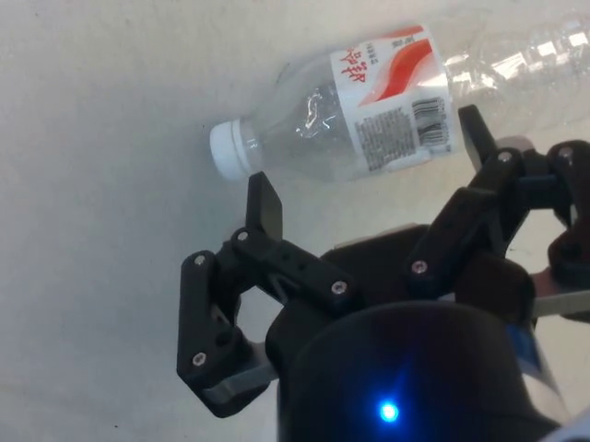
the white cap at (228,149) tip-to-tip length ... 3 cm.
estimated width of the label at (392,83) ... 5 cm.
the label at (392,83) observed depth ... 25 cm.
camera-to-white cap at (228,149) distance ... 29 cm.
